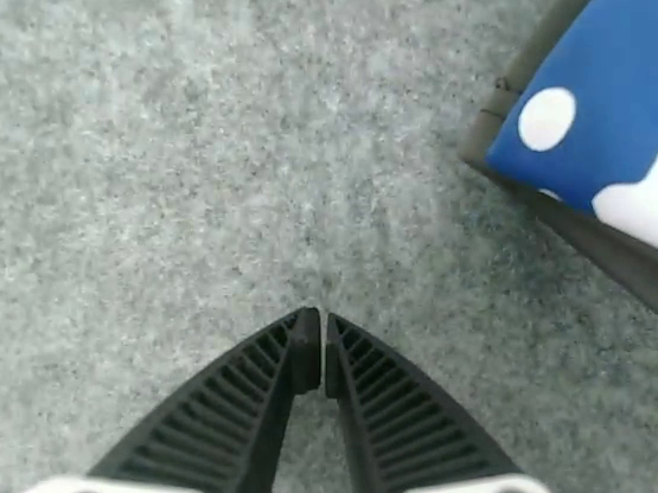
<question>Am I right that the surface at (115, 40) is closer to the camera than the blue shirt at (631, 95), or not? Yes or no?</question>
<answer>No</answer>
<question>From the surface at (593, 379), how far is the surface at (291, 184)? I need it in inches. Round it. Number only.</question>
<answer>4</answer>
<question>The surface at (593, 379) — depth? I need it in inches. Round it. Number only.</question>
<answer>5</answer>
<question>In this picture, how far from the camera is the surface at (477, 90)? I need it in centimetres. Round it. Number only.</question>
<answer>15</answer>
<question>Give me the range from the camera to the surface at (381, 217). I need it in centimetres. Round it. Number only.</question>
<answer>14</answer>
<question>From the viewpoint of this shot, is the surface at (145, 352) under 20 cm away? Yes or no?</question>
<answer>Yes</answer>
